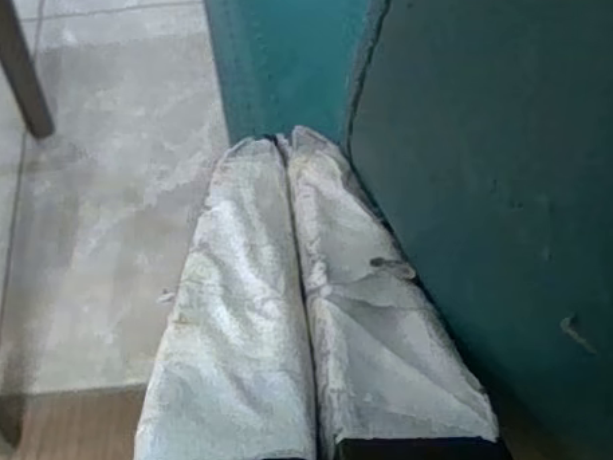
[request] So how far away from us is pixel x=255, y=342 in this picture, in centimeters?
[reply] 9.5 cm
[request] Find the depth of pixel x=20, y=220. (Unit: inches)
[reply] 40.1 in
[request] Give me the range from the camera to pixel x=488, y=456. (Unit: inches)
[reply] 3.3 in
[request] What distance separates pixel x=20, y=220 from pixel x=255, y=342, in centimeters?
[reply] 98.3 cm
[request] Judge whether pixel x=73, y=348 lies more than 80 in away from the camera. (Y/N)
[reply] N
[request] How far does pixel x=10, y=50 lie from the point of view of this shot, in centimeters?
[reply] 97.3 cm
